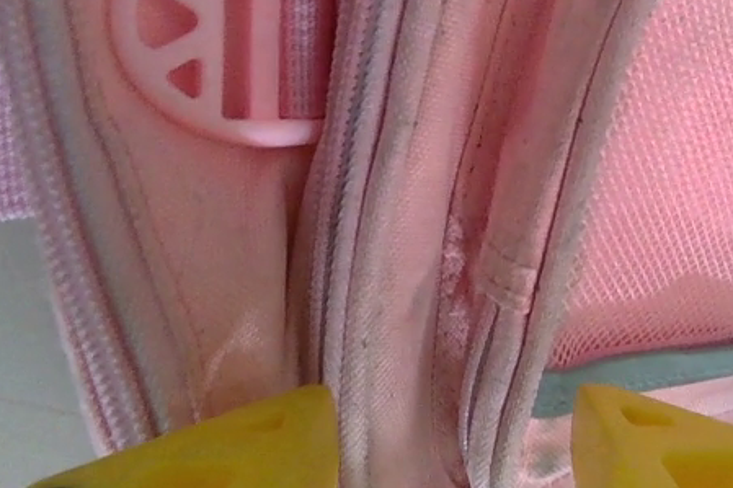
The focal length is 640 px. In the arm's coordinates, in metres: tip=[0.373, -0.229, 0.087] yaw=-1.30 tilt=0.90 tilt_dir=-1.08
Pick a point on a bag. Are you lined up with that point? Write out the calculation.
Bag: at (459, 106)
Where the gripper would land if lowered vertically: (396, 390)
Offset right in the image ≈ 0.010 m
Offset up in the image ≈ 0.044 m
Image right, in the arm's axes = (cos(yaw), sin(yaw)) = (cos(-1.30), sin(-1.30)) = (0.267, -0.964)
Image up, in the arm's axes = (-sin(yaw), cos(yaw)) = (0.964, 0.267)
Move = offset right · image right + offset up · image up = 0.010 · (0.267, -0.964) + 0.044 · (0.964, 0.267) = (0.045, 0.002) m
New position = tip + move = (0.373, -0.229) + (0.045, 0.002) = (0.418, -0.227) m
Length of the move = √(0.045² + 0.002²) = 0.045 m
Lined up (within 0.02 m)? 0.045 ≥ 0.02, so no
